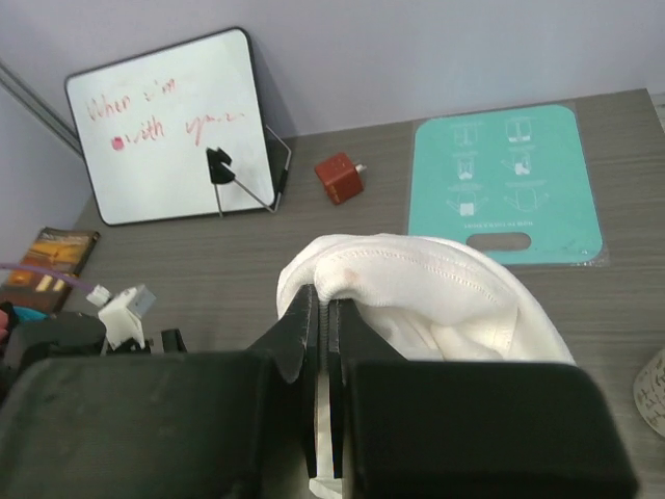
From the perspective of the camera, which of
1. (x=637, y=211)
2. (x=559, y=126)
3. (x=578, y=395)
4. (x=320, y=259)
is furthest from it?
(x=559, y=126)

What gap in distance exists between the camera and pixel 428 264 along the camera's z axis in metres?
0.141

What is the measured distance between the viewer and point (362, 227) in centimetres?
64.5

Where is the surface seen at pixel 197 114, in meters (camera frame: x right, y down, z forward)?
(-0.237, -0.233, 0.704)

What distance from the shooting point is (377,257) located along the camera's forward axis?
0.136 metres

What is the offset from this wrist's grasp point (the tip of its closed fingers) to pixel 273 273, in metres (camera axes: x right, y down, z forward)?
(-0.093, 0.021, 0.498)

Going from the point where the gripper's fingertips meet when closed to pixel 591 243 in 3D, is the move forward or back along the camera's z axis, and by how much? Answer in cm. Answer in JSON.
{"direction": "forward", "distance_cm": 37.0}

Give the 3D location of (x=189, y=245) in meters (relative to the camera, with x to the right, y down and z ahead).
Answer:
(-0.263, -0.006, 0.740)

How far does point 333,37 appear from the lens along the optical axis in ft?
2.096

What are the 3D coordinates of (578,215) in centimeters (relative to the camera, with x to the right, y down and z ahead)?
(33.0, -4.5, 54.5)

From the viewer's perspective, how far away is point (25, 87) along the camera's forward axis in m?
0.802

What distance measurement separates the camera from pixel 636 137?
585mm

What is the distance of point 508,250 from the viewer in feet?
1.803

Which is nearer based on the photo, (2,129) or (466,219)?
(466,219)

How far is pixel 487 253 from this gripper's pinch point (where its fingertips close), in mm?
460

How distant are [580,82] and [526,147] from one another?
0.456 feet

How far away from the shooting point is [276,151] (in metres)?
0.801

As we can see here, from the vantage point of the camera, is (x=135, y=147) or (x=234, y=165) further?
(x=135, y=147)

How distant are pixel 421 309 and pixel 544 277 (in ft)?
1.458

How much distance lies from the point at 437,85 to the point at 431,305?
632 millimetres

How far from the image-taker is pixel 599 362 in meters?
0.446

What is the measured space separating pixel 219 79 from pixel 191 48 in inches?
2.79

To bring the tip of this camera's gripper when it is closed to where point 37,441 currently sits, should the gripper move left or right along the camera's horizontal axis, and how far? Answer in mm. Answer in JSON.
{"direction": "left", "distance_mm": 20}

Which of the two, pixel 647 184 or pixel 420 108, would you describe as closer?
pixel 647 184

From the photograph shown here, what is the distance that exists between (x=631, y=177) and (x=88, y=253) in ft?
3.097

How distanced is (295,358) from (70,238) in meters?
0.917

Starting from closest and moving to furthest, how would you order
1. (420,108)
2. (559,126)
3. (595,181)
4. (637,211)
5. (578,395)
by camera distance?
(578,395) → (637,211) → (595,181) → (559,126) → (420,108)
